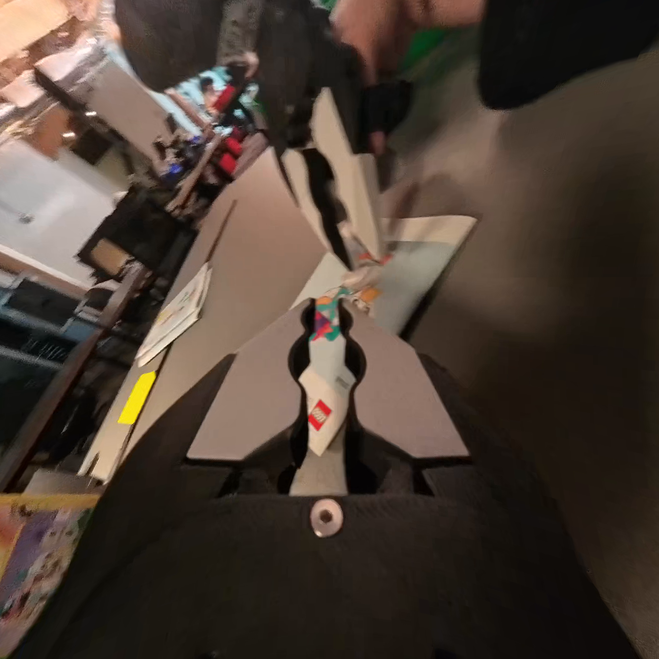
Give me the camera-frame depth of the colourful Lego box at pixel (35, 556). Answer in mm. 241 mm.
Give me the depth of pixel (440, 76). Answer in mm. 286 mm.
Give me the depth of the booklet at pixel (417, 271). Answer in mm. 186 mm.
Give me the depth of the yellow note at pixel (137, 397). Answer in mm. 438 mm.
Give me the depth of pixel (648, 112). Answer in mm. 137 mm.
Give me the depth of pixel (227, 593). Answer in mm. 42 mm.
